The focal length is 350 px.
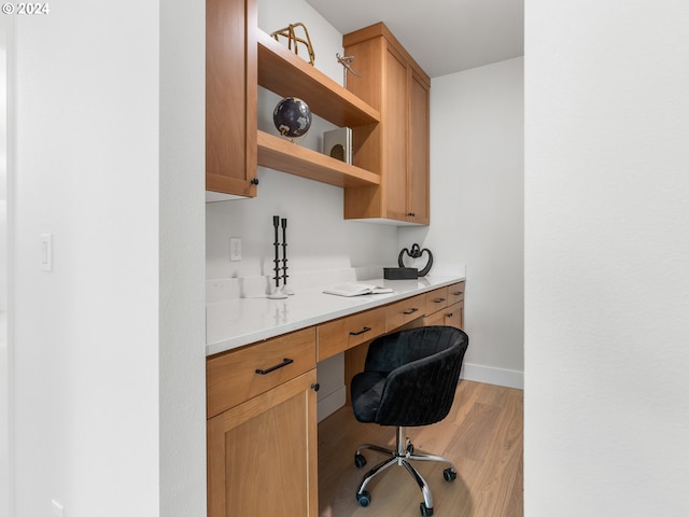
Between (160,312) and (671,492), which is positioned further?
(160,312)

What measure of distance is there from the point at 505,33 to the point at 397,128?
3.28ft

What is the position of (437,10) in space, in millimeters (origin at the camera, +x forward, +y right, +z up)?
(2273, 599, 1596)

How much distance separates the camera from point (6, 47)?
122cm

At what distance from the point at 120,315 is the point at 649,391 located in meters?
0.99

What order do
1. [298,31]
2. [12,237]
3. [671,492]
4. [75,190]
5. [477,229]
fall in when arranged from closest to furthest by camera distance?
[671,492], [75,190], [12,237], [298,31], [477,229]

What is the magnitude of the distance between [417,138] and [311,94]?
4.20ft

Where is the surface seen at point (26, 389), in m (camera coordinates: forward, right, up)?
(1.20, -1.08, -0.45)

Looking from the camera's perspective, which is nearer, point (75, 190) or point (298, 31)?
point (75, 190)

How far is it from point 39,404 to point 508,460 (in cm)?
205

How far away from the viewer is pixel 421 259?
3316mm

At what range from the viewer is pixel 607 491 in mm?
441

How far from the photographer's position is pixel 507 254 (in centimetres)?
293

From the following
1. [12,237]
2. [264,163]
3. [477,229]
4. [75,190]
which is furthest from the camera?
[477,229]

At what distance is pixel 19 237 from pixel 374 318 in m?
1.39

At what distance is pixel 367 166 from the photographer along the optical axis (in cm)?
247

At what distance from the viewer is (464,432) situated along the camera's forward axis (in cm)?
213

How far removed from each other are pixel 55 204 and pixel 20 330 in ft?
1.75

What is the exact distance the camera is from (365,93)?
98.7 inches

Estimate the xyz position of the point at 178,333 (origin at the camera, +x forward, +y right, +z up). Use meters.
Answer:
(0.80, -0.37, -0.17)

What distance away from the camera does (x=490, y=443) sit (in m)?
2.00

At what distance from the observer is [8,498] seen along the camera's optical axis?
127 cm

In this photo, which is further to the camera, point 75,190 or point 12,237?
point 12,237
